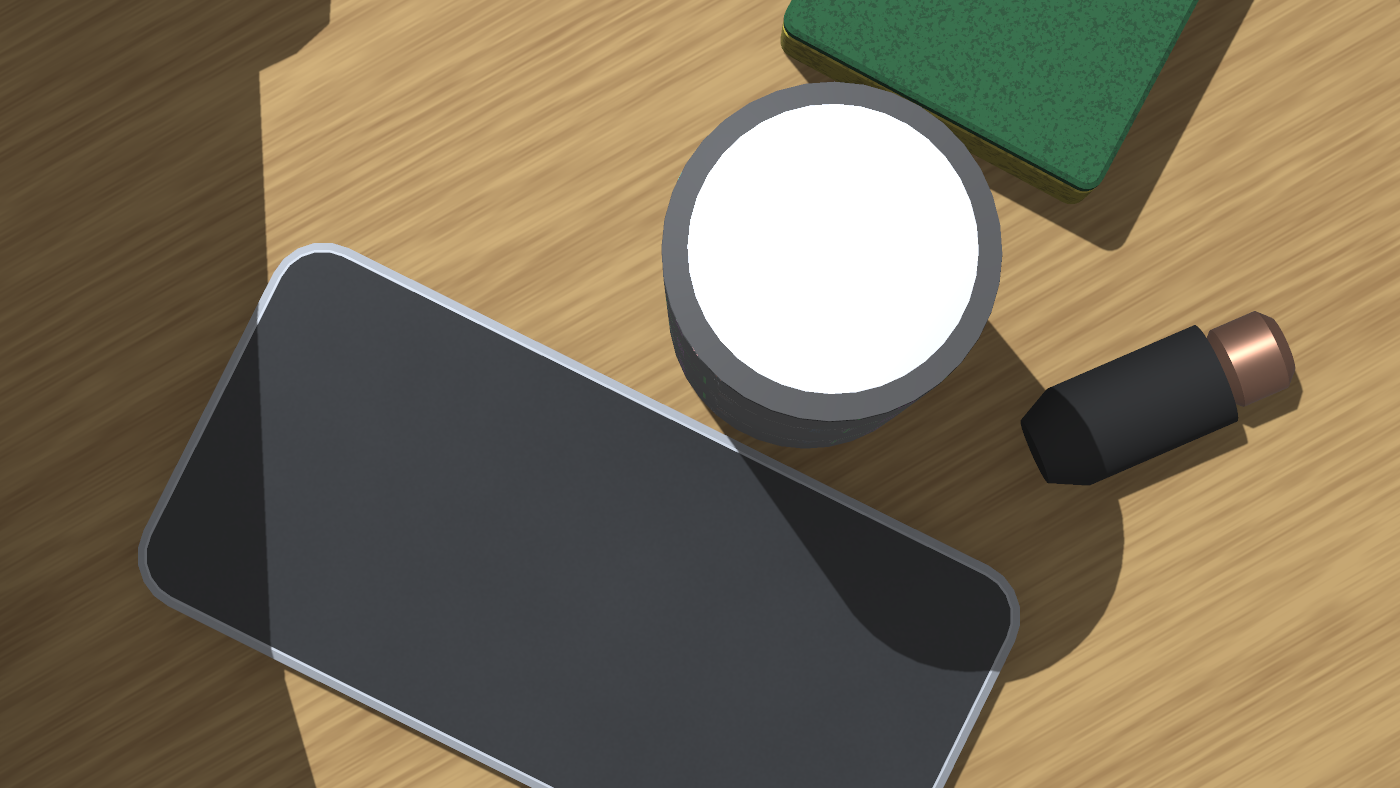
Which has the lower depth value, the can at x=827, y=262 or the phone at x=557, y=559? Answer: It looks like the can is nearer.
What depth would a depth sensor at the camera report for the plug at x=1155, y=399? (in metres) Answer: Approximately 0.633 metres.
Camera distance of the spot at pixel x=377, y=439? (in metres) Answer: I'd say 0.645 metres.
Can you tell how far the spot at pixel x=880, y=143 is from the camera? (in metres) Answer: Around 0.521 metres.
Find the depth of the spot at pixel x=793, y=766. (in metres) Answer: Approximately 0.642 metres.
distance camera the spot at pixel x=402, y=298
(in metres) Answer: Maybe 0.646 metres.
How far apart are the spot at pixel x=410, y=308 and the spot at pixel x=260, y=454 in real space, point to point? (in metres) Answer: Close to 0.040 metres.
